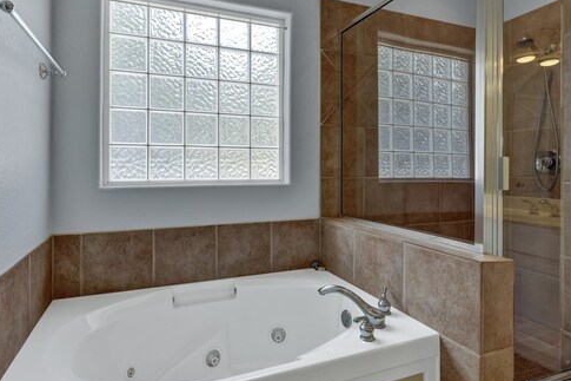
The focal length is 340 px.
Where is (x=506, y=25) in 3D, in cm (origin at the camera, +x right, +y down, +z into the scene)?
(85, -64, 136)

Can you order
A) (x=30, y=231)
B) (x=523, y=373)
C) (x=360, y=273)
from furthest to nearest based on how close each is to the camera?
(x=360, y=273) → (x=523, y=373) → (x=30, y=231)

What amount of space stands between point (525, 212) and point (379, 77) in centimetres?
97

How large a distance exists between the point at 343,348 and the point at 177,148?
121 centimetres

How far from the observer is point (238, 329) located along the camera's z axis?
1731 mm

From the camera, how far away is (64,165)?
4.90 feet

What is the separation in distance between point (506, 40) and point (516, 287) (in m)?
0.94

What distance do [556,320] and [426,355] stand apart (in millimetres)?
755

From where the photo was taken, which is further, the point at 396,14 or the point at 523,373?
the point at 396,14

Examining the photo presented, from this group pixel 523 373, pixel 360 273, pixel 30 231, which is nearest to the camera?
pixel 30 231

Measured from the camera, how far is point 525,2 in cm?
145

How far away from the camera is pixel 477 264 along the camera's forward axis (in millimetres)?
1192

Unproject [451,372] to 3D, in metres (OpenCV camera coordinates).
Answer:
(0.58, 0.63, 1.30)

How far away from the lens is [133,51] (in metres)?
1.64

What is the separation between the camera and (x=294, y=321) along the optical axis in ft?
5.91

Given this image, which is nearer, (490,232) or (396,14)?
(490,232)

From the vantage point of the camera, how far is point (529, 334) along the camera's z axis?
152cm

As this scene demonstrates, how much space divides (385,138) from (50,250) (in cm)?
179

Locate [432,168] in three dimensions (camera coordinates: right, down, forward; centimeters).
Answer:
(75, -12, 182)

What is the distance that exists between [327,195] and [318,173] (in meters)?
0.14

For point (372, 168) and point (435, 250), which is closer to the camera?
point (435, 250)

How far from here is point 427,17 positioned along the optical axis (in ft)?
5.57

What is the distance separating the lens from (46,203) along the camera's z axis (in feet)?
4.65
